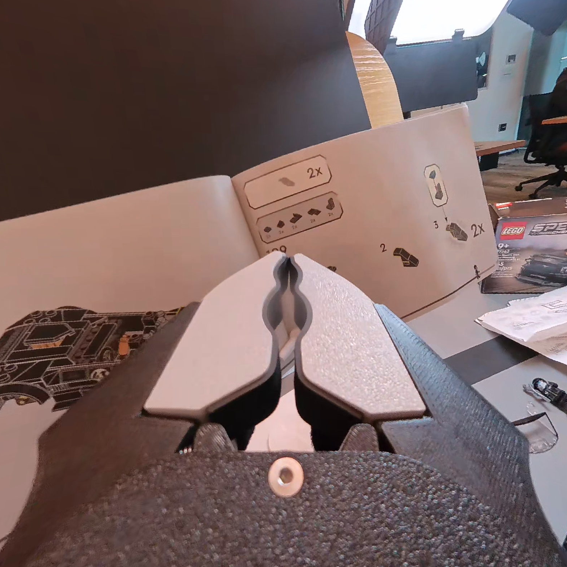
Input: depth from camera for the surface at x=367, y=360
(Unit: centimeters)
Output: Roughly 7.5 cm from the viewpoint.
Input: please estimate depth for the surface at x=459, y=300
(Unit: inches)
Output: Roughly 19.5 in from the viewpoint.
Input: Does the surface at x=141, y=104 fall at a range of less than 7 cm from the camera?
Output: no
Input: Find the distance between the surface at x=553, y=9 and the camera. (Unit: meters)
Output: Approximately 0.329 m.
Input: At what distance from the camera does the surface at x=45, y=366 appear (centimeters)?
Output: Approximately 13.0 cm.
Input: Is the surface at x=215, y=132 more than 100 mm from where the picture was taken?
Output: yes
